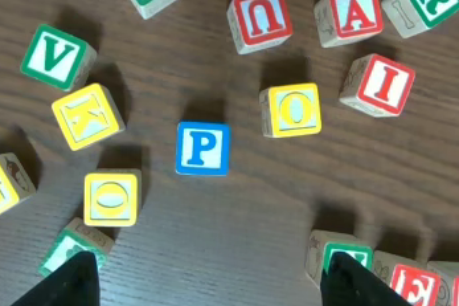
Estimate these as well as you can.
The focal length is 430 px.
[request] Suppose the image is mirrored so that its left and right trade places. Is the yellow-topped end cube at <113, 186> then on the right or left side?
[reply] right
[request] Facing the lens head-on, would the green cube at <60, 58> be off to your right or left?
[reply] right
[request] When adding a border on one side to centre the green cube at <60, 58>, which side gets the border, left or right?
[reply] left
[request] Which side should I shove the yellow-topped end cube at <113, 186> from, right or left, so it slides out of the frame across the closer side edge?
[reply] right
